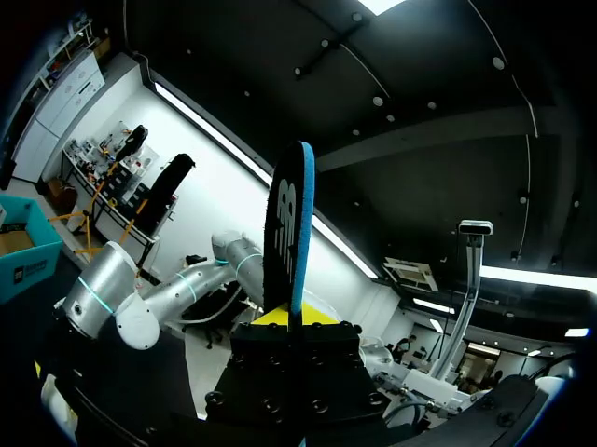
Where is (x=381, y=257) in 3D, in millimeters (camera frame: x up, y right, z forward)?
(-645, 1892, 4069)

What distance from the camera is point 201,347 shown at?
6.385 feet

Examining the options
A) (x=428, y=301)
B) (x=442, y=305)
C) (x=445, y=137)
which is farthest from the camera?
(x=428, y=301)

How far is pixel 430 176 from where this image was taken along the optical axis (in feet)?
6.731

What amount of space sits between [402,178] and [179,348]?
2.965 m

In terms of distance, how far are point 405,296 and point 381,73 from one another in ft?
15.871

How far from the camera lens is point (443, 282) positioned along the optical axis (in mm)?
3013

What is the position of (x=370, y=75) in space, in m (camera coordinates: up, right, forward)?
(1.543, 0.746, 1.440)

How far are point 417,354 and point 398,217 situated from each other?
433.1 centimetres

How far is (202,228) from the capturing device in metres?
2.815

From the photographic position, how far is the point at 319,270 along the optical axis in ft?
12.762

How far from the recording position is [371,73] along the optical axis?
1.391 metres

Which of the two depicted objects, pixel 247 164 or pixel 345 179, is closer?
pixel 247 164

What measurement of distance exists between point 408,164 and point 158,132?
3773 mm

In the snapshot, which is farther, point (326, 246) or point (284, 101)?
point (326, 246)

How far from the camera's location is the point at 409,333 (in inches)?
183.57

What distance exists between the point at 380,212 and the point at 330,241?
3.835ft

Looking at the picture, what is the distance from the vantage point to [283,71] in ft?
6.287

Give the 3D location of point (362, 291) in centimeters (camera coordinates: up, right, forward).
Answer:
(-155.5, 162.8, 454.1)

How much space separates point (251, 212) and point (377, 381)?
10.145 ft

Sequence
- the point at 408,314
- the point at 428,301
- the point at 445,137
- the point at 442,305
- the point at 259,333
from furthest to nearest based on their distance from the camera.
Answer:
the point at 408,314 → the point at 428,301 → the point at 442,305 → the point at 445,137 → the point at 259,333

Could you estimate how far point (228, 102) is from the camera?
2517mm

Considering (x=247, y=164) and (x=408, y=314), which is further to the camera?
(x=408, y=314)
